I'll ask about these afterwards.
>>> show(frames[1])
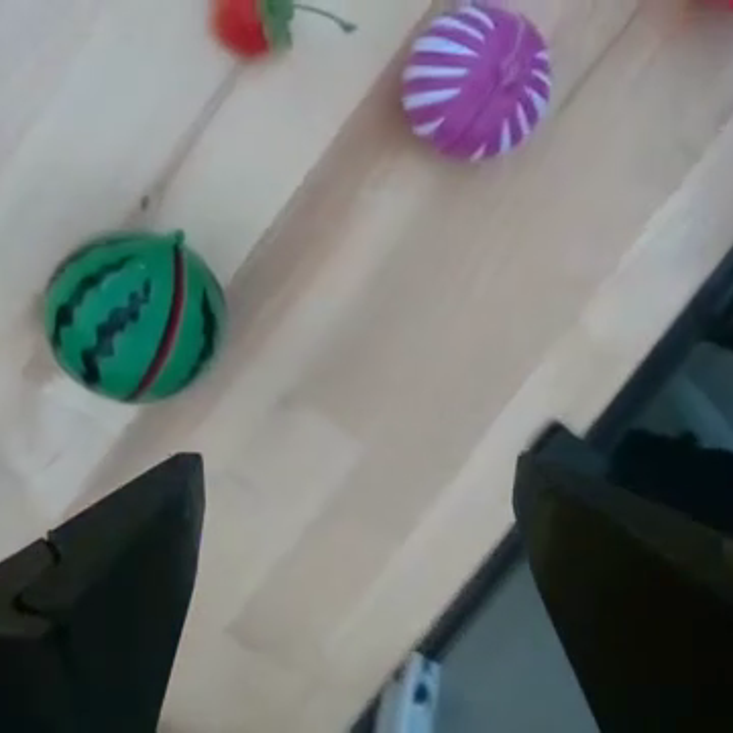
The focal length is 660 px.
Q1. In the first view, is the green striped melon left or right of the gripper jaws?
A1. Left.

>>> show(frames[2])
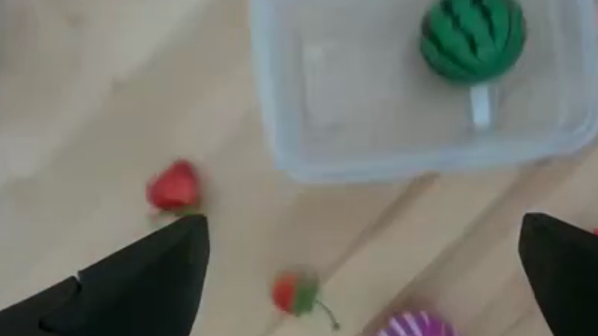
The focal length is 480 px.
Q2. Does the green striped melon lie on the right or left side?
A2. Right.

